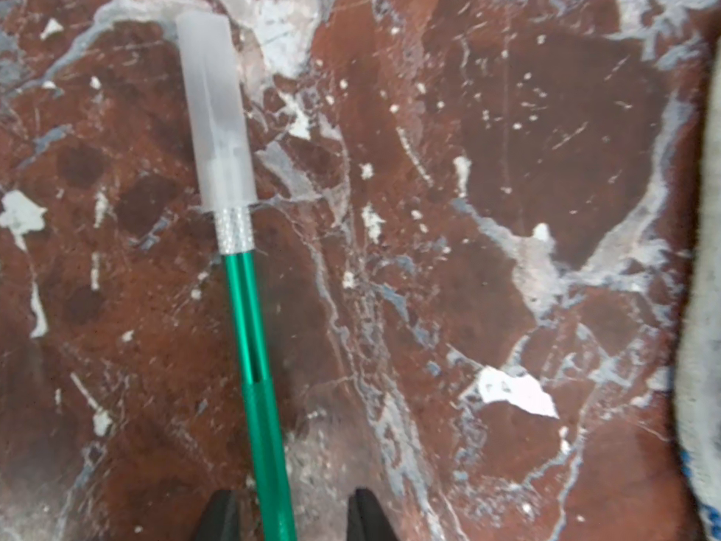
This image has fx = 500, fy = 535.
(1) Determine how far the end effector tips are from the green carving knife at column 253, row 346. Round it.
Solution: I estimate 3 cm.
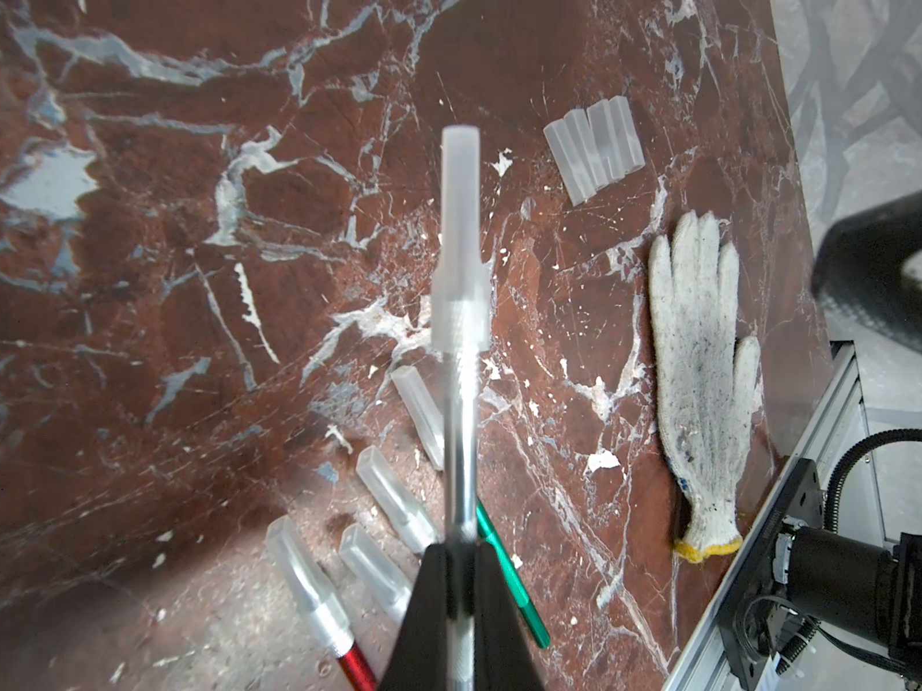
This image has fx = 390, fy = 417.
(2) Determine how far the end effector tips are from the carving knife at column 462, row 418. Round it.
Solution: I estimate 4 cm.
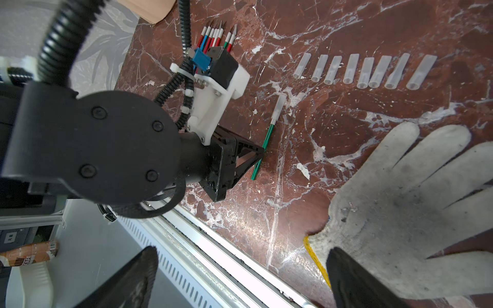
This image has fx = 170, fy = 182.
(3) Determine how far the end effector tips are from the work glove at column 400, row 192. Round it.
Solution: I estimate 21 cm.
